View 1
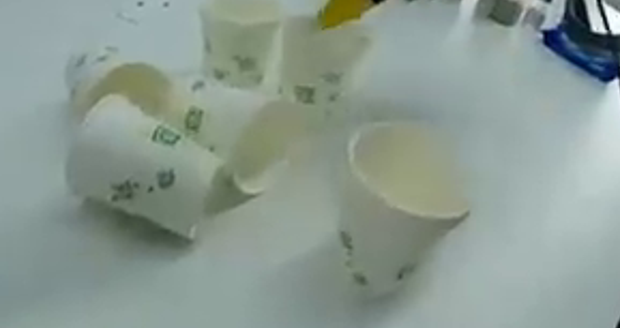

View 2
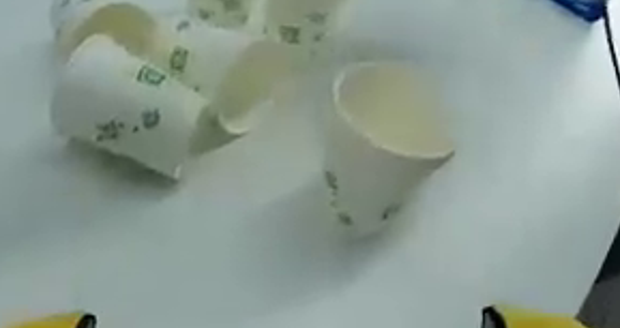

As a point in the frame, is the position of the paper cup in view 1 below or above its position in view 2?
below
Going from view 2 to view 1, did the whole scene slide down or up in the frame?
down
